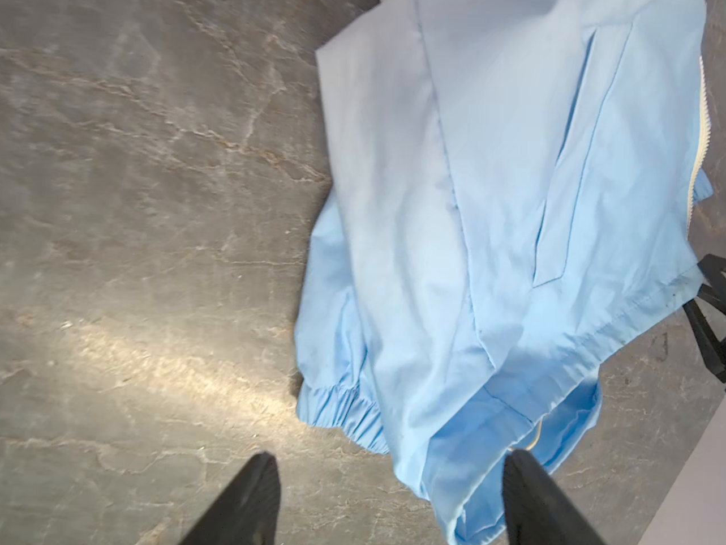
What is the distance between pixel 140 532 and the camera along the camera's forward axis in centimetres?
27.3

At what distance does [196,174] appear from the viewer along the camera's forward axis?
225 millimetres

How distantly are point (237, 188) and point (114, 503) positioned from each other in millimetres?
206

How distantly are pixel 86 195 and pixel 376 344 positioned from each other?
0.579 feet

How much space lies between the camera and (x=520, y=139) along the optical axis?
0.190 m

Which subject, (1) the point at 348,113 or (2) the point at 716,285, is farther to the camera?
(2) the point at 716,285

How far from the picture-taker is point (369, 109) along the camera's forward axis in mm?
190

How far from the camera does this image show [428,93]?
171 millimetres

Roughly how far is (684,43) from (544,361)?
0.734ft

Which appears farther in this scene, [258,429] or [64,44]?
[258,429]

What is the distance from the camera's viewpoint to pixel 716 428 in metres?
0.558

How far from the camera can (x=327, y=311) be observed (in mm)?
249

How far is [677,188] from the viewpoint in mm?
291

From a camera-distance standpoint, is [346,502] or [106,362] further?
[346,502]

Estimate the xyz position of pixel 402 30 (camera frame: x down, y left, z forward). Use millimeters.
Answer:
(-108, -19, 178)

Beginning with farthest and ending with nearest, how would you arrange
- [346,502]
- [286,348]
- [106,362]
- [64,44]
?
[346,502], [286,348], [106,362], [64,44]

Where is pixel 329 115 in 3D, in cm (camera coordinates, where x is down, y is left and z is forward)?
(-7.9, 1.7, 20.5)

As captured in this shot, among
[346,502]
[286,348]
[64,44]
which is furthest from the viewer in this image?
[346,502]

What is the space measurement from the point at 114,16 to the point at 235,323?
6.61 inches

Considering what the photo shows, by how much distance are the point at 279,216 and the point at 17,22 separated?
0.146m

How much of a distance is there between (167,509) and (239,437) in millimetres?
63

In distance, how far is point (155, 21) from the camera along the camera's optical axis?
199 millimetres

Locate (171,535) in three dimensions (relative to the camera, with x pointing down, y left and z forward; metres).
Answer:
(0.171, 0.133, 0.282)
